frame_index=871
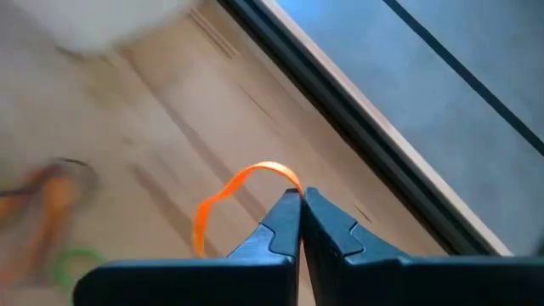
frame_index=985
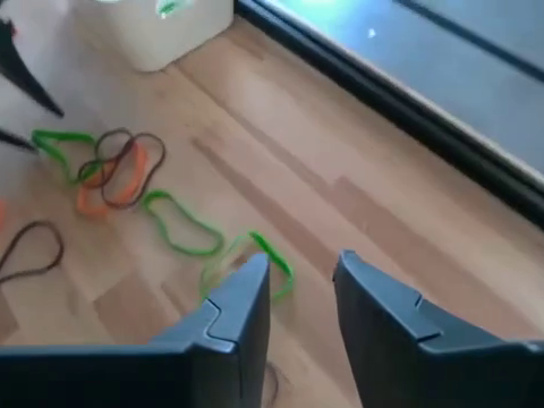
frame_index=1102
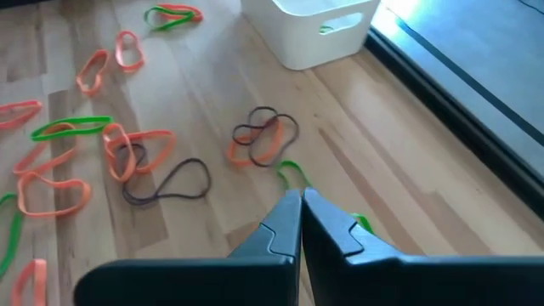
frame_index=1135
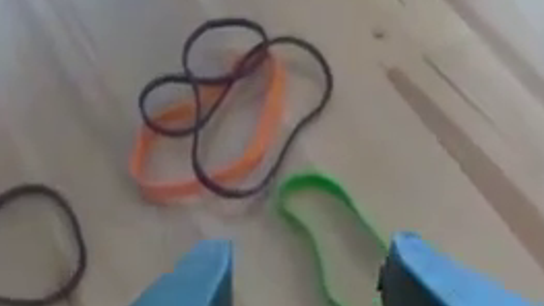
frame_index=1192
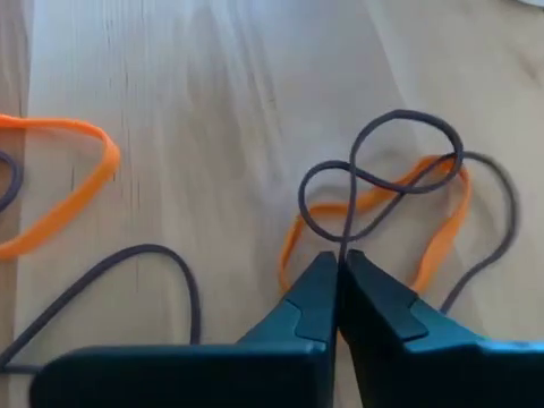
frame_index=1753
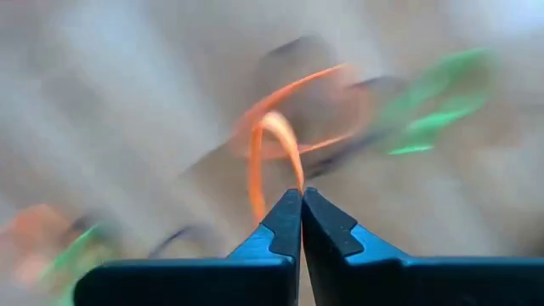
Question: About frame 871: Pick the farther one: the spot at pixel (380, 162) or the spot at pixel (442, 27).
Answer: spot at pixel (442, 27)

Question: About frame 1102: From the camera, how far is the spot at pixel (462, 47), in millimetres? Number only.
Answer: 1789

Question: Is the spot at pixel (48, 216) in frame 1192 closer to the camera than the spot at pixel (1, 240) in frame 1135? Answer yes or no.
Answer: yes

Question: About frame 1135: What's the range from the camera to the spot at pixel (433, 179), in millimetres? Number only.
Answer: 236

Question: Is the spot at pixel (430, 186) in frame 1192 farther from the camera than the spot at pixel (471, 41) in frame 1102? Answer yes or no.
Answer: no

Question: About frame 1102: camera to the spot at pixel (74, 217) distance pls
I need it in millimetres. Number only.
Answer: 246

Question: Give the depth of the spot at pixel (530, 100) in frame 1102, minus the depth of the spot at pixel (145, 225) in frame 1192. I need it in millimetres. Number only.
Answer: 1418

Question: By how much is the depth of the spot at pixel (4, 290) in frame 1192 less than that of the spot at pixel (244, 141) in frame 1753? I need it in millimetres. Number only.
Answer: 50

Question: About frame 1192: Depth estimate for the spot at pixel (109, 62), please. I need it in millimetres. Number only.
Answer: 145

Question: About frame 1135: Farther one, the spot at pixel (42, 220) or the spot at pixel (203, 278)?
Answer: spot at pixel (42, 220)

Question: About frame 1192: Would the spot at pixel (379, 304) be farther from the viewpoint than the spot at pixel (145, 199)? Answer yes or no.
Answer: no

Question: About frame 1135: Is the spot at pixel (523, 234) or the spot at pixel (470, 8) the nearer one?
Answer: spot at pixel (523, 234)

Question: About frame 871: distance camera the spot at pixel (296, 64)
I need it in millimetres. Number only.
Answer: 216

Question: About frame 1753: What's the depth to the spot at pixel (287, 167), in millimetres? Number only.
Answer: 171

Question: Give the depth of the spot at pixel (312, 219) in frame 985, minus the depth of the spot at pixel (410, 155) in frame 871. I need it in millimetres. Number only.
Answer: 68

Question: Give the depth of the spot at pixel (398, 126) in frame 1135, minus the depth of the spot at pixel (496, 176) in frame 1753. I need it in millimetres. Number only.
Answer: 63

